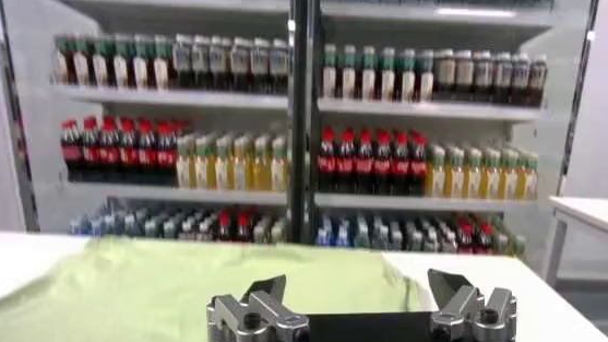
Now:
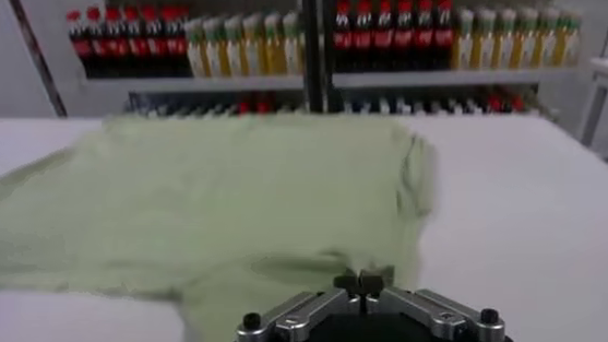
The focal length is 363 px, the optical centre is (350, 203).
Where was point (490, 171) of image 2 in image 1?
hidden
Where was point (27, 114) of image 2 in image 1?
out of view
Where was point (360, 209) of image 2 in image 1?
out of view
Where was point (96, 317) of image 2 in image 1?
out of view
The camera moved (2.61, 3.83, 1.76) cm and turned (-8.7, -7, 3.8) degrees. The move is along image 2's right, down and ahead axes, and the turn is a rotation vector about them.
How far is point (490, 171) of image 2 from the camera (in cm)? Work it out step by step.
Match in image 1: hidden, so can't triangulate
Estimated depth ≈ 47.8 cm
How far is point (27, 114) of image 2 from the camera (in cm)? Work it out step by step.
Match in image 1: out of view, so can't triangulate
Estimated depth ≈ 212.6 cm
